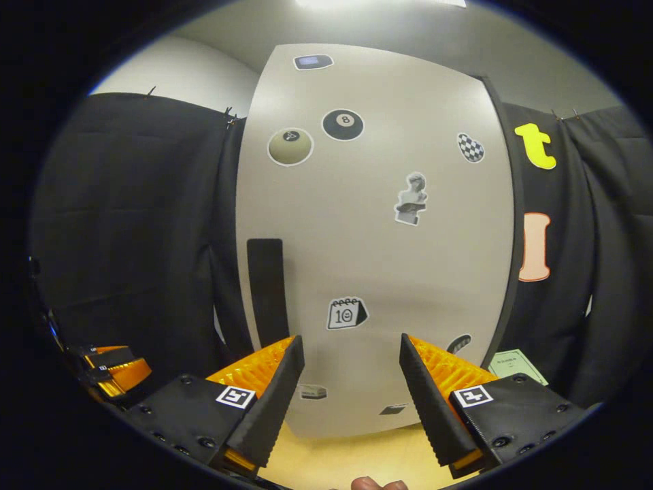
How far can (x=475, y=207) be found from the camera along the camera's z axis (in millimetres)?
199

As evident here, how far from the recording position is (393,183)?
19.5 centimetres

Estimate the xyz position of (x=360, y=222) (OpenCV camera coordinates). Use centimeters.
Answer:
(3.1, -2.4, 19.6)

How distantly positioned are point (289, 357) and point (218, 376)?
0.047m

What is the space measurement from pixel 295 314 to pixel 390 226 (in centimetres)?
13.2

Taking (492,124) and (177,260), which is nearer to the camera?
(492,124)

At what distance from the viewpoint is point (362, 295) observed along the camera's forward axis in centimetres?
20.0

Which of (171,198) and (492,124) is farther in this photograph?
(171,198)

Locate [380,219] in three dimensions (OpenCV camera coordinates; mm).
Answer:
(50, -27, 196)

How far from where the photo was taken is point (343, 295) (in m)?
0.199

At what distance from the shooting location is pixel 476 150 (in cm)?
19.3

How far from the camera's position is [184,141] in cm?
88.2

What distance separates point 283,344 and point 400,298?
0.125 metres

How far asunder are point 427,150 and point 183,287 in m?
1.099

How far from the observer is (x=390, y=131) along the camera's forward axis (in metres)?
0.191

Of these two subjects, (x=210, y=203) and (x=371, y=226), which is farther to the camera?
(x=210, y=203)

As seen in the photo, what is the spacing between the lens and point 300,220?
193 millimetres

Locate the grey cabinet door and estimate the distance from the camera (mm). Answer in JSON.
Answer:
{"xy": [377, 252], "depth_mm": 198}
